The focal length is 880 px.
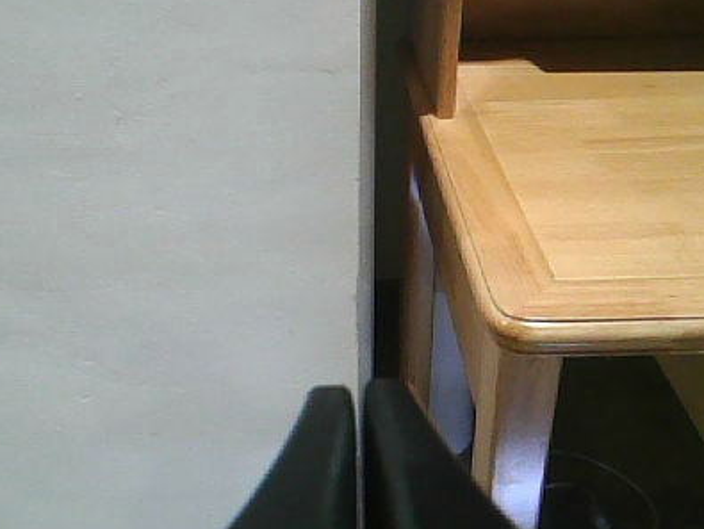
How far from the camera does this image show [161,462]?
90.7 cm

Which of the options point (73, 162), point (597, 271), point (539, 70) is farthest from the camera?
point (539, 70)

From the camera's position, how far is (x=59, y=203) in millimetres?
754

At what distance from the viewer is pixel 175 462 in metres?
0.908

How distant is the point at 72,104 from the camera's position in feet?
2.324

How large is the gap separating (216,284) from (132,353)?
111 millimetres

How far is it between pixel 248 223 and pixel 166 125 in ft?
0.370

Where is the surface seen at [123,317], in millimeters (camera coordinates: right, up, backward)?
(-210, -49, -817)

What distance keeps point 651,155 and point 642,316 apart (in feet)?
0.719

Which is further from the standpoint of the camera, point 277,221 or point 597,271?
point 277,221

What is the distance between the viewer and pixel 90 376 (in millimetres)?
848

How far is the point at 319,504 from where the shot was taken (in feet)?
0.284

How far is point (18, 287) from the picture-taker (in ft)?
2.605

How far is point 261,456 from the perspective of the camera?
35.96 inches

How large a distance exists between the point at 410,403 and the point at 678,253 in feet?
1.582

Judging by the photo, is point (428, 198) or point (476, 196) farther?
point (428, 198)

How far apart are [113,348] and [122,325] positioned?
2.8cm

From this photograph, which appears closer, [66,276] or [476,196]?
[476,196]

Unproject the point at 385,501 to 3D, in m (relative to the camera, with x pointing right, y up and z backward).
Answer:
(0.003, -0.024, -0.091)

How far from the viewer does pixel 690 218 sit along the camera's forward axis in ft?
1.930

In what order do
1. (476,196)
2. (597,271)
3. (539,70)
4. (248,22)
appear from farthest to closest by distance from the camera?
(539,70) > (248,22) > (476,196) > (597,271)

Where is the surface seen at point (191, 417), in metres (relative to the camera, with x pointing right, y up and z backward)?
(-0.159, -0.151, -0.881)

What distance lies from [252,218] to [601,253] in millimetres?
331
